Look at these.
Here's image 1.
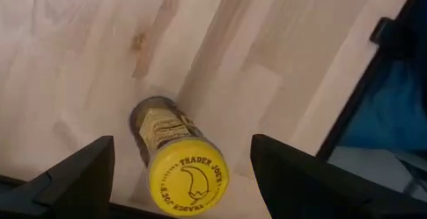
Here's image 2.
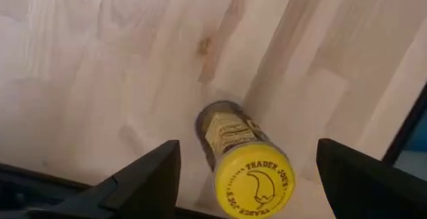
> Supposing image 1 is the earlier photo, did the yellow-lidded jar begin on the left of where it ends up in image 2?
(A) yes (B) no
A
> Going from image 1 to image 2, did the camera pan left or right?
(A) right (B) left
B
